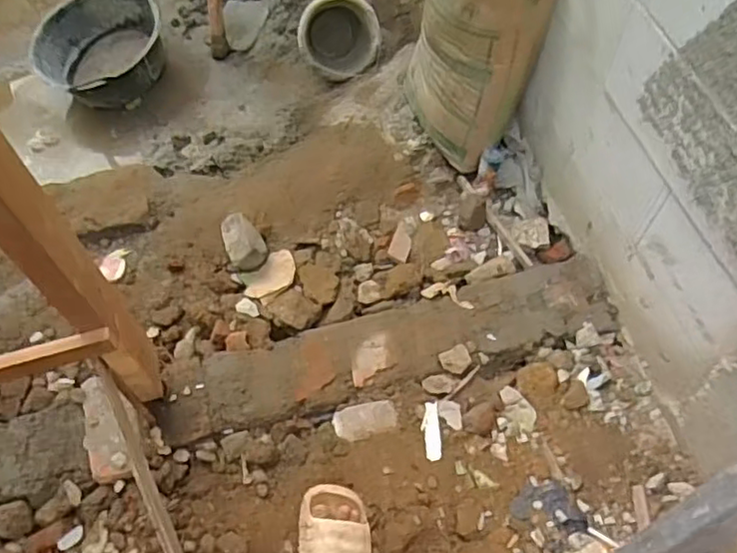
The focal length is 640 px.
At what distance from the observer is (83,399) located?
4.587 feet

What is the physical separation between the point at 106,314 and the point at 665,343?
3.507 ft

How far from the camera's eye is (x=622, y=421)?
1.368 m

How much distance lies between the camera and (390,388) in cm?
140.4

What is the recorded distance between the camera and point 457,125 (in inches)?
64.96

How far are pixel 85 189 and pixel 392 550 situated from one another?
3.873ft

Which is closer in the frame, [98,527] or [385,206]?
[98,527]

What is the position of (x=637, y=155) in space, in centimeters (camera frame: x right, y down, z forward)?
(51.5, -23.2, 123.4)

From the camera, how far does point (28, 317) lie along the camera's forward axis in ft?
5.131

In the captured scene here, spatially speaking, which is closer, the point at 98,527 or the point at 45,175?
the point at 98,527

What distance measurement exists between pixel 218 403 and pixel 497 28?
39.92 inches

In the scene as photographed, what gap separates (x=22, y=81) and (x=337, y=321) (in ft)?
4.751

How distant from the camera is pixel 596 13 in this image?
4.092 ft

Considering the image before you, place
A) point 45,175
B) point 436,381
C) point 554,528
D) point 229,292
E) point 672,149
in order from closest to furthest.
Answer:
point 672,149 < point 554,528 < point 436,381 < point 229,292 < point 45,175

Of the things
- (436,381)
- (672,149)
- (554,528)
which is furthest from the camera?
(436,381)

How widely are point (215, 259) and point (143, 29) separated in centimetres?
116.2

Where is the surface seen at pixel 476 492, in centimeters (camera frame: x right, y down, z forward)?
(21.8, 43.6, 129.9)

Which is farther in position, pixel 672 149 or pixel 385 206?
pixel 385 206

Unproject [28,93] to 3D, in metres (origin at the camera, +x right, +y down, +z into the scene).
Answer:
(-1.111, -0.599, 2.107)

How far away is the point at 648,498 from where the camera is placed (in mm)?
1281

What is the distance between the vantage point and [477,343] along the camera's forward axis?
4.758 ft

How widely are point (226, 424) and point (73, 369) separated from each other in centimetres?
40.8

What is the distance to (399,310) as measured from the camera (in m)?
1.505
